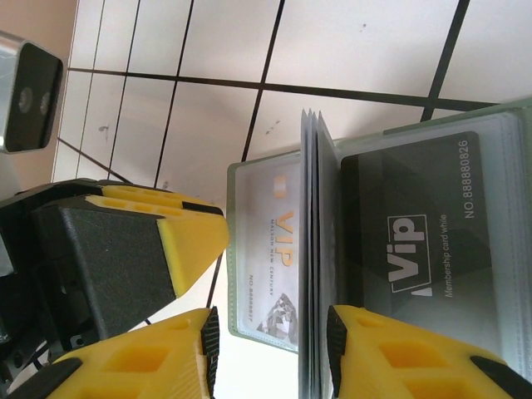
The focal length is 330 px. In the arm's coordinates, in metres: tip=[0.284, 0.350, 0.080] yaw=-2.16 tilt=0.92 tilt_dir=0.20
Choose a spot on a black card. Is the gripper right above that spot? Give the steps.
Black card: pixel (416, 241)
Spot straight below the gripper: (368, 299)
Error right in the picture ≈ 0.020 m
Error up in the picture ≈ 0.023 m
Picture right, in the arm's axes = (cos(yaw), sin(yaw)) = (cos(-2.16), sin(-2.16)) = (-0.556, -0.831)
Picture up, in the arm's axes = (-sin(yaw), cos(yaw)) = (0.831, -0.556)
Move = error right × picture right + error up × picture up = 0.020 × (-0.556, -0.831) + 0.023 × (0.831, -0.556) = (0.008, -0.029) m
Target = tip + move = (0.284, 0.350) + (0.008, -0.029) = (0.292, 0.321) m
Distance to move = √(0.008² + (-0.029)²) = 0.030 m
Lined up (within 0.02 m)? 0.030 ≥ 0.02, so no
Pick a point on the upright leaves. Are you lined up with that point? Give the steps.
Upright leaves: pixel (312, 208)
Spot straight below the gripper: (368, 299)
Error right in the picture ≈ 0.012 m, after correcting for the viewing angle (in raw pixels, the point is left of the landing spot)
Error up in the picture ≈ 0.033 m
Picture right, in the arm's axes = (cos(yaw), sin(yaw)) = (cos(-2.16), sin(-2.16)) = (-0.556, -0.831)
Picture up, in the arm's axes = (-sin(yaw), cos(yaw)) = (0.831, -0.556)
Move = error right × picture right + error up × picture up = 0.012 × (-0.556, -0.831) + 0.033 × (0.831, -0.556) = (0.021, -0.028) m
Target = tip + move = (0.284, 0.350) + (0.021, -0.028) = (0.305, 0.322) m
Distance to move = √(0.021² + (-0.028)²) = 0.035 m
Lined up (within 0.02 m)? 0.035 ≥ 0.02, so no
